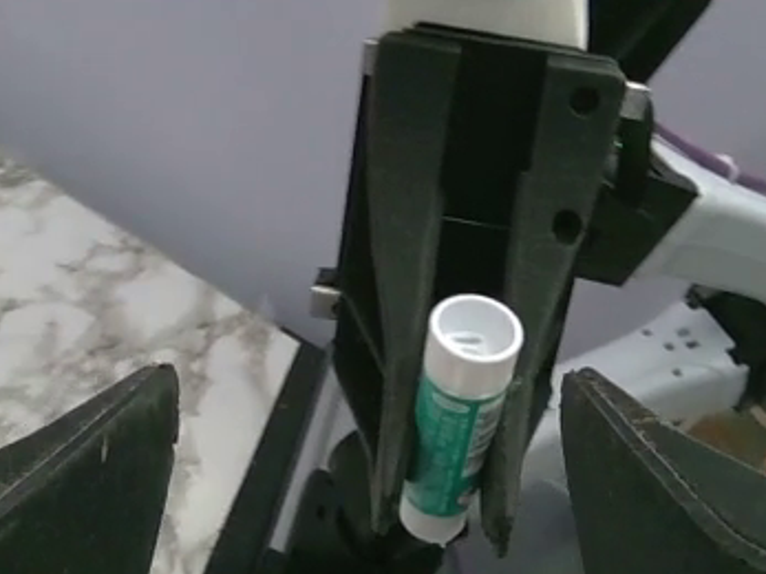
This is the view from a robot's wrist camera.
Input: Planning a pinch grasp: is the glue stick narrower than the 0.04 m finger gap?
Output: yes
Input: Estimate depth: the glue stick. In m, please.
Output: 0.184 m
